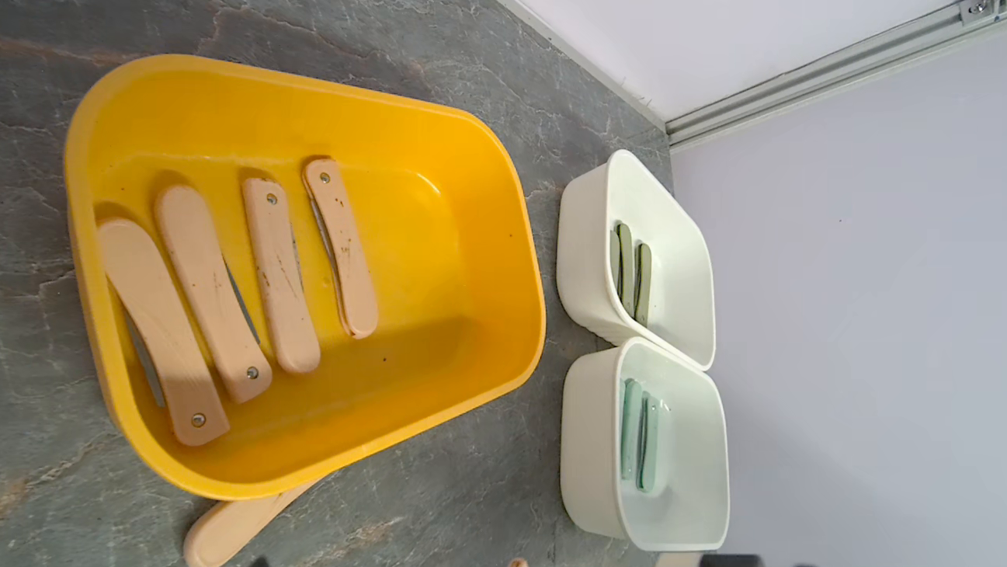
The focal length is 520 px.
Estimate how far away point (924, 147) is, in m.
0.638
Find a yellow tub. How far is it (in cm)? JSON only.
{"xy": [181, 118], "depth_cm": 23.0}
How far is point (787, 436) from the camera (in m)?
0.702
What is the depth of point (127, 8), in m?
0.251
